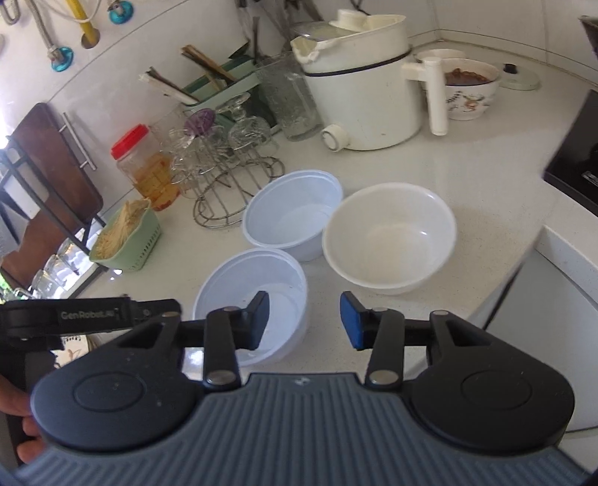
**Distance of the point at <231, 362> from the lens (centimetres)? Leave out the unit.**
6.1

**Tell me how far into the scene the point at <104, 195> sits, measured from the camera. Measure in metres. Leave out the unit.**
0.529

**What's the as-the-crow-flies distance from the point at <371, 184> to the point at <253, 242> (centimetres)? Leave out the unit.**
17.0

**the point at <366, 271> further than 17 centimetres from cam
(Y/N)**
Y

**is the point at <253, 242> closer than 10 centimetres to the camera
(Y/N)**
N

